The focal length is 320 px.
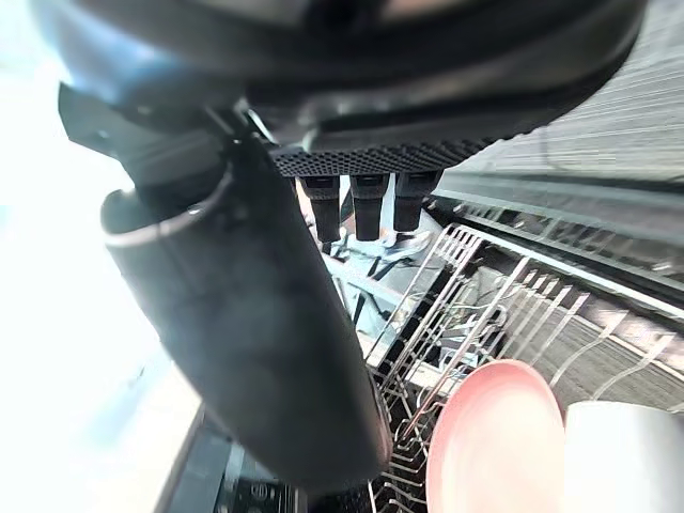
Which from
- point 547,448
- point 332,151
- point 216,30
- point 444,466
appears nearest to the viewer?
point 216,30

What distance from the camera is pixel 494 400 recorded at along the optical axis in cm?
34.8

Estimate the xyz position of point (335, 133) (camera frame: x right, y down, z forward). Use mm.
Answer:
(-2, -22, 54)

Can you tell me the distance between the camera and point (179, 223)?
0.047 metres

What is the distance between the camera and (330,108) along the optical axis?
4.8 cm

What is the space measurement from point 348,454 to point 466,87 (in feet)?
0.239

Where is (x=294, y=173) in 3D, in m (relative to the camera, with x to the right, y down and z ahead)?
(-0.014, -0.024, 0.087)

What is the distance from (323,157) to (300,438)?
6.1 cm

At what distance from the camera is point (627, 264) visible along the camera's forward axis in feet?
0.850

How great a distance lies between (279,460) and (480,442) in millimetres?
363

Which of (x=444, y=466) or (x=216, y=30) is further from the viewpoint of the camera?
(x=444, y=466)

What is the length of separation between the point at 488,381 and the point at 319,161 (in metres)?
0.353

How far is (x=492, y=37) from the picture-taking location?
41 mm

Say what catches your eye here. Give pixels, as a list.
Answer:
- cup (625, 461)

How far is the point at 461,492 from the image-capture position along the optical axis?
35.4 centimetres

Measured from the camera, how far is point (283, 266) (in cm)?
5.3

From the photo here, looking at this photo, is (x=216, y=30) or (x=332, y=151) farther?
(x=332, y=151)

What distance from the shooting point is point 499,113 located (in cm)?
5.2
